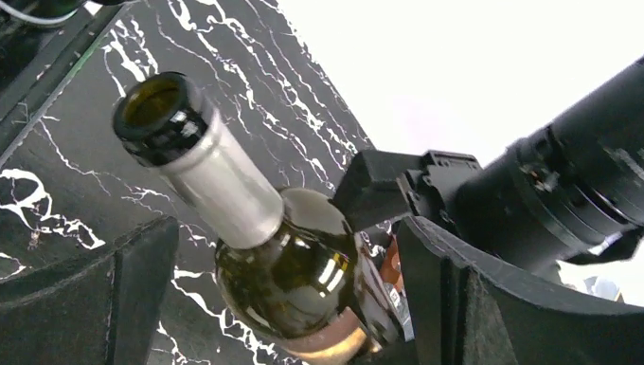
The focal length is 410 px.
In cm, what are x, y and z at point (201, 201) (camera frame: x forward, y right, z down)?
(13.7, -4.1, 0.6)

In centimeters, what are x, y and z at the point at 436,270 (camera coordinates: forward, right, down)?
(11.0, 3.0, 2.3)

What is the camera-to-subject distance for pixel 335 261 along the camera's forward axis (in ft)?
0.590

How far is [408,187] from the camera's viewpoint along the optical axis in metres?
0.212

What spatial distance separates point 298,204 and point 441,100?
53.0cm

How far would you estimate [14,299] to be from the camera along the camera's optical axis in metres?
0.070

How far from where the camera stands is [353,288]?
0.627ft

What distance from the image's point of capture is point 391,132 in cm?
72.2

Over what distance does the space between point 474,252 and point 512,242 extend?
9.9cm

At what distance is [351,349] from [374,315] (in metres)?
0.021

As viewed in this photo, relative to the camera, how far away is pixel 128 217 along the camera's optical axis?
0.954 feet

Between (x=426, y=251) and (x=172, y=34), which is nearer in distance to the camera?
(x=426, y=251)

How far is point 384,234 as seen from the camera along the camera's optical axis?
663 mm

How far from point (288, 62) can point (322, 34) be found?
0.330 feet

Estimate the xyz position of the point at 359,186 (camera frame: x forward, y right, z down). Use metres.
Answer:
(0.235, 0.021, 0.002)

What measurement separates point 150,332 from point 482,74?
23.32 inches

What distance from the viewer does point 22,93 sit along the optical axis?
0.244 metres

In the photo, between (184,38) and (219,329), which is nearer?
(219,329)

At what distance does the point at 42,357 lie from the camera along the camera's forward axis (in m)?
0.070

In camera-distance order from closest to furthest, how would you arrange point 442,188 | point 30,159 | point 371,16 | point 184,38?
1. point 442,188
2. point 30,159
3. point 184,38
4. point 371,16

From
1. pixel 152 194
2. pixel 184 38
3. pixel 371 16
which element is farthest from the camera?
pixel 371 16

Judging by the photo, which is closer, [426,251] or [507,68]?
[426,251]
